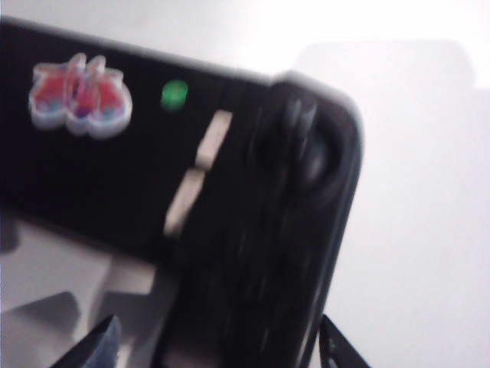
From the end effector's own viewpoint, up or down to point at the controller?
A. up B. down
A
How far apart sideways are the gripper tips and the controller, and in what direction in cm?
0.2 cm to the left.
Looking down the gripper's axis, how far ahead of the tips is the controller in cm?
3.2 cm.
